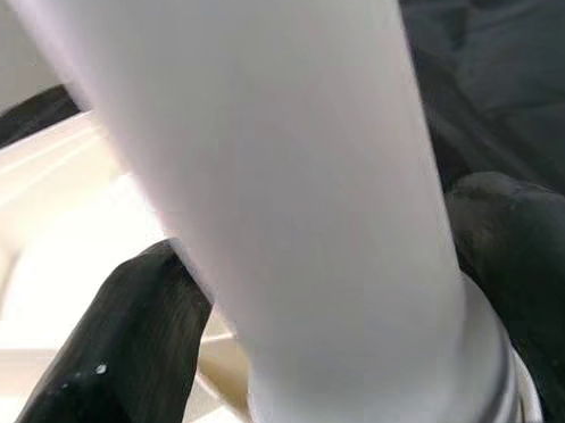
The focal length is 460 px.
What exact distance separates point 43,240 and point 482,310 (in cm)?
30.7

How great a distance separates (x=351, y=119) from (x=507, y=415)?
0.051 m

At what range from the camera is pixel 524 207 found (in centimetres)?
6.9

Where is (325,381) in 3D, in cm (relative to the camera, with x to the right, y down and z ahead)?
(0.7, 2.6, 7.1)

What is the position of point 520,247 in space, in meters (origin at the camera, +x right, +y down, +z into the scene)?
(0.035, 0.005, 0.067)

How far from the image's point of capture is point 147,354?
0.217 feet

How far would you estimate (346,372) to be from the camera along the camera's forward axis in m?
0.070

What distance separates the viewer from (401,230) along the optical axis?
6.1 centimetres

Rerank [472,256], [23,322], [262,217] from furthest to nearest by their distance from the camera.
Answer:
1. [23,322]
2. [472,256]
3. [262,217]

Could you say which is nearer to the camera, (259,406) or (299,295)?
(299,295)

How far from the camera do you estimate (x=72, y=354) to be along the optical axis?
63mm

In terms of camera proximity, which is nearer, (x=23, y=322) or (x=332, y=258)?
(x=332, y=258)

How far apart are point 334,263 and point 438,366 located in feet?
0.084

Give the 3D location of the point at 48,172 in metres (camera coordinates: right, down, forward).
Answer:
(-0.177, -0.030, 0.350)

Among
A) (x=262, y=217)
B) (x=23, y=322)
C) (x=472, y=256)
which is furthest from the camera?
(x=23, y=322)

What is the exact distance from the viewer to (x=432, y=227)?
65mm

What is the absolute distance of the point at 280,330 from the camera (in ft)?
0.220

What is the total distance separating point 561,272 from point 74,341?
6.7 centimetres

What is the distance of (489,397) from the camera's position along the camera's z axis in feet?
0.230

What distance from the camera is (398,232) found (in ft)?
0.200

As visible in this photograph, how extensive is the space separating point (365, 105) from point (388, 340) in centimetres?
3.4

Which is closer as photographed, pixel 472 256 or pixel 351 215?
pixel 351 215
